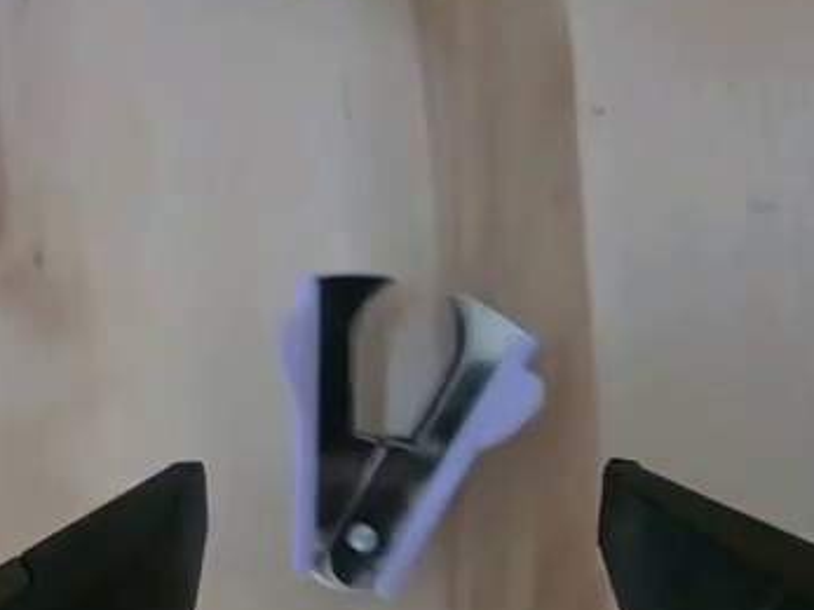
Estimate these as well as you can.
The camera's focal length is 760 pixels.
<question>Give the along-axis distance from the fingertip plane to the lavender stapler remover at (390, 439). Measure in centimetres. Answer in a sentence.</question>
<answer>Moving straight along its axis, the tool tip reaches the level of the lavender stapler remover at (390, 439) after 2.8 centimeters.</answer>
